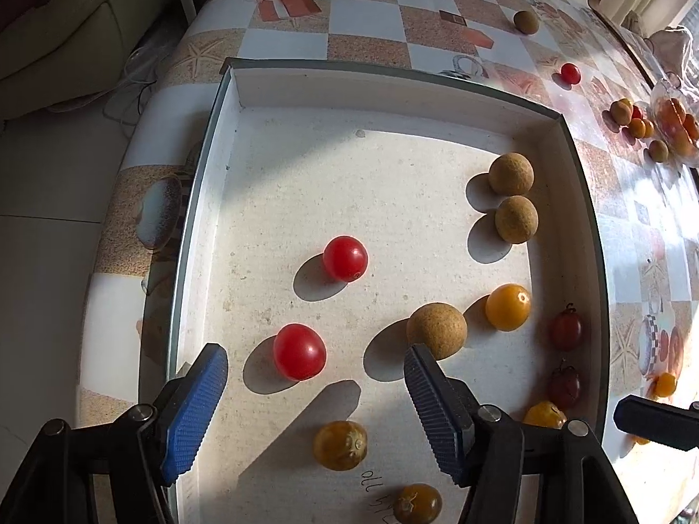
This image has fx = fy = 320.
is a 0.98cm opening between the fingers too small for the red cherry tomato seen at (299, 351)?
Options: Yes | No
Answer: Yes
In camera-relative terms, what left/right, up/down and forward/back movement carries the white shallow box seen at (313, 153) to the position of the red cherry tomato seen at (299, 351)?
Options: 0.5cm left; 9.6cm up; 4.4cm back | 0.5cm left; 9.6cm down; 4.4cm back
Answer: 0.5cm left; 9.6cm down; 4.4cm back
